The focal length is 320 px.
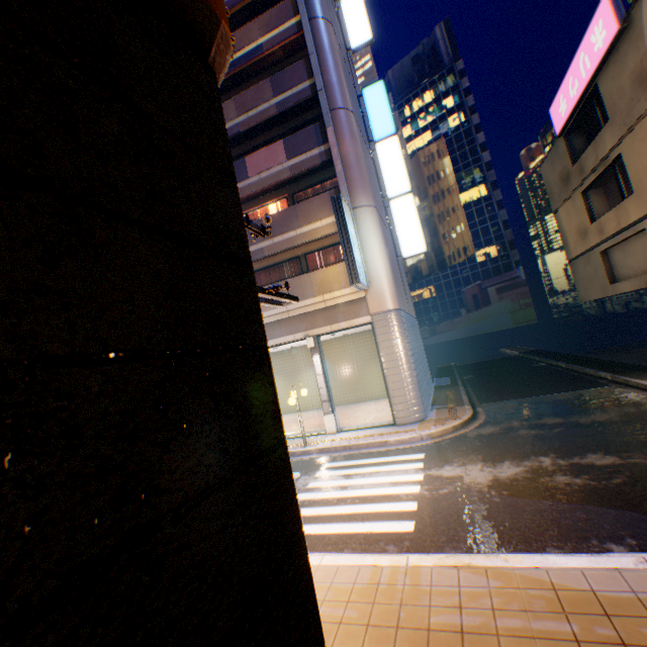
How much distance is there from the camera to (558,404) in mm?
11648

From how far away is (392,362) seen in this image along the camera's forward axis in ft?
41.9

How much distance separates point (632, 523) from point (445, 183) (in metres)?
36.9

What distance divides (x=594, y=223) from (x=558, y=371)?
25.9 ft

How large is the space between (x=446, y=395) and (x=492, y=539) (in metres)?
12.2

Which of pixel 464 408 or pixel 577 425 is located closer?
pixel 577 425

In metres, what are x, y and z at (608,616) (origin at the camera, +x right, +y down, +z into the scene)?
(2.87, 2.95, 3.26)

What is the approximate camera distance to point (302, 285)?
14.0 meters

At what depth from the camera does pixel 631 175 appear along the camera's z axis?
1183 cm

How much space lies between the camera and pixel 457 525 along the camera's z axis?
18.7ft

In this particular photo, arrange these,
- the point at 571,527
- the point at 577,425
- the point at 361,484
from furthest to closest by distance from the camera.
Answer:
the point at 577,425
the point at 361,484
the point at 571,527

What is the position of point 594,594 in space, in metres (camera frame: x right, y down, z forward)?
(2.96, 2.96, 3.53)

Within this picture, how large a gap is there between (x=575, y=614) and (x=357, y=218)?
12.6m

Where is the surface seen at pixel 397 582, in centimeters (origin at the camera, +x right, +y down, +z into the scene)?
(100, 347, 433)

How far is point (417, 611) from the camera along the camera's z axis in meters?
3.81

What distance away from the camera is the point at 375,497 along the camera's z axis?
24.3 feet

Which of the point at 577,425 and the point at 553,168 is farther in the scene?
the point at 553,168

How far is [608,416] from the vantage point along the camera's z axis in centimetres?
948

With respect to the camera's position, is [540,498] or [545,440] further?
[545,440]

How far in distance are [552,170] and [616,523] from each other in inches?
756

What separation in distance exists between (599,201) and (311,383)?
18.3 metres

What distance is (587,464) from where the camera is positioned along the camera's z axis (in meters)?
6.87

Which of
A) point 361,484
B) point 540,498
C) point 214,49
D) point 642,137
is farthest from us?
point 642,137
